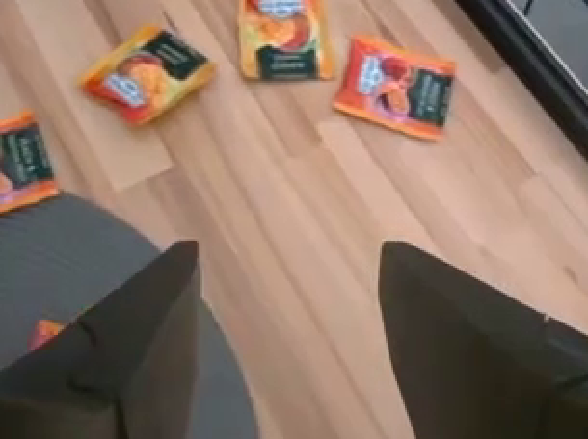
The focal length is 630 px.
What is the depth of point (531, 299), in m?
0.388
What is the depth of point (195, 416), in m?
0.345
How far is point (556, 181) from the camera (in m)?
0.422
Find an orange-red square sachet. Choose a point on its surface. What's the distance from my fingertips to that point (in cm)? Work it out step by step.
Where the fingertips would meet: at (297, 267), depth ≈ 10.9 cm
Orange-red square sachet: at (394, 91), depth ≈ 43.3 cm
Ahead = object depth - fingertip depth = 43.3 - 10.9 = 32.4 cm
Right of the fingertips ≈ 9.9 cm
Down from the fingertips ≈ -6.7 cm
Straight-line distance = √(ahead² + right² + down²) = √(32.4² + 9.9² + (-6.7)²) = 34.5 cm
